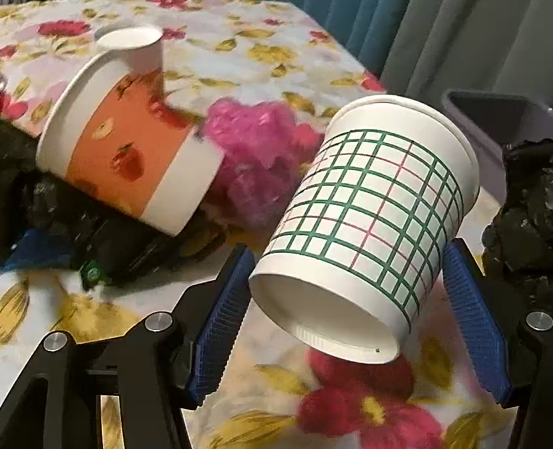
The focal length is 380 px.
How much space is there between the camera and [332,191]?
0.354 feet

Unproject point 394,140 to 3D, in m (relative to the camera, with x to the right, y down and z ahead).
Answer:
(0.037, -0.026, 0.111)

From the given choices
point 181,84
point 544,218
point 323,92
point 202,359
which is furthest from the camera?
point 323,92

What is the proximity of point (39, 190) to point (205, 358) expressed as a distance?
0.479 feet

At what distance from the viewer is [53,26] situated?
384 mm

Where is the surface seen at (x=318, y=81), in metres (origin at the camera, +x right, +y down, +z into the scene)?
(0.044, -0.158, 0.394)

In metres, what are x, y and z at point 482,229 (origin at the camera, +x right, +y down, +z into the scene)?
(0.166, 0.009, 0.275)

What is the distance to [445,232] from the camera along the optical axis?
0.109 meters

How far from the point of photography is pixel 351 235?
0.098 meters

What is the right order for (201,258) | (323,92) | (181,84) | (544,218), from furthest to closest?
(323,92)
(181,84)
(201,258)
(544,218)

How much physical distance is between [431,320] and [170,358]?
0.181m

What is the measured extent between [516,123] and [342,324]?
0.484 meters

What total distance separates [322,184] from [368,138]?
0.021 meters

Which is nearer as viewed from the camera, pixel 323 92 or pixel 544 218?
pixel 544 218

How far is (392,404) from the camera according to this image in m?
0.174

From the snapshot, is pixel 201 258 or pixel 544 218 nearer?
pixel 544 218

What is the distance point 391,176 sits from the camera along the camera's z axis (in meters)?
0.105

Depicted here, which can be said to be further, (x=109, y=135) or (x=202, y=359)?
(x=109, y=135)

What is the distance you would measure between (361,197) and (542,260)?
0.112m

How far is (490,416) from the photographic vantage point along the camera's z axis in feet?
0.555

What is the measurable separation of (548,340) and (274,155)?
0.161 meters

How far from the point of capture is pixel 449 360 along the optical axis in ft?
0.638

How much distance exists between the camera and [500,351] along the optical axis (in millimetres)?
67
